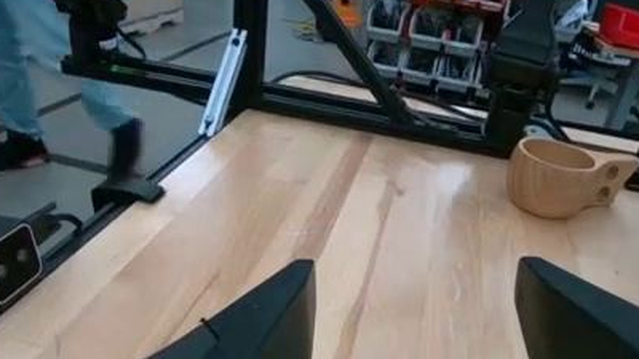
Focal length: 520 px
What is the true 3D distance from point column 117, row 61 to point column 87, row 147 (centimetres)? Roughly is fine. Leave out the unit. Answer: 181
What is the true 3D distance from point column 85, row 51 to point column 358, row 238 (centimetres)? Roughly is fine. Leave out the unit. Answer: 52
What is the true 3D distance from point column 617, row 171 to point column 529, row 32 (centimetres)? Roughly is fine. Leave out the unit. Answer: 20
